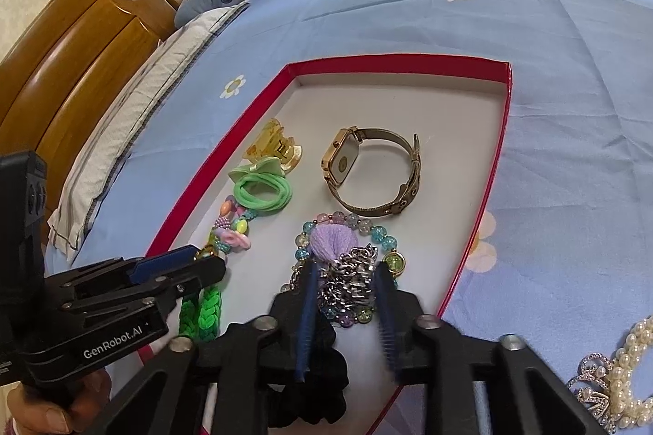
What gripper opening do I need for the watch at (341, 153)? I need it in cm. Roughly is fine. Format: JSON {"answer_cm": 6}
What depth does the camera see the watch at (341, 153) at? I need it in cm. Roughly is fine. Format: JSON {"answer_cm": 18}
